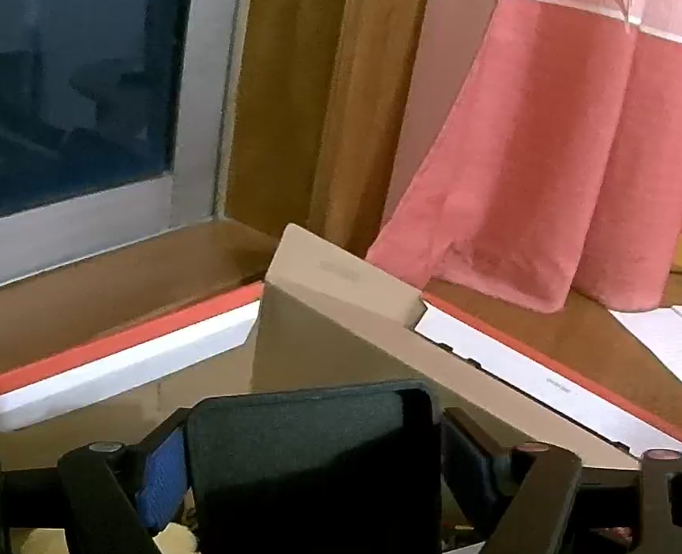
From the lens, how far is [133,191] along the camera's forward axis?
42.9 cm

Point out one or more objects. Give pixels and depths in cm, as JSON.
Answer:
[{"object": "black block", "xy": [313, 480], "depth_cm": 13.1}]

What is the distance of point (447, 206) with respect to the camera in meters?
0.642

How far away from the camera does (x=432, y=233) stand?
52.4cm

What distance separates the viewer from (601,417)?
0.467 metres

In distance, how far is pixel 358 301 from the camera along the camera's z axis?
473 mm

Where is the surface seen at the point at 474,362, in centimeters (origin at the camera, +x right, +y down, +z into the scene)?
(12.4, 7.9, 53.5)

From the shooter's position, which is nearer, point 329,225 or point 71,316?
point 71,316

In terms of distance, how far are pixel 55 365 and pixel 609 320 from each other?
0.632 m

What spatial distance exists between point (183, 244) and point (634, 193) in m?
0.515

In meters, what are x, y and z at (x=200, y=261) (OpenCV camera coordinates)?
(-0.106, -0.012, 0.437)

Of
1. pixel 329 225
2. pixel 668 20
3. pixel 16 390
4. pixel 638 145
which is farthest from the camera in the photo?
pixel 638 145

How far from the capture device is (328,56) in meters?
0.412

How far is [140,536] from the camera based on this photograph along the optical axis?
0.072m

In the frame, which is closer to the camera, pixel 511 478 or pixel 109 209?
pixel 511 478

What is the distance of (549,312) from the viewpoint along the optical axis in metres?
0.669

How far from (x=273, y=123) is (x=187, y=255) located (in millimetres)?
124
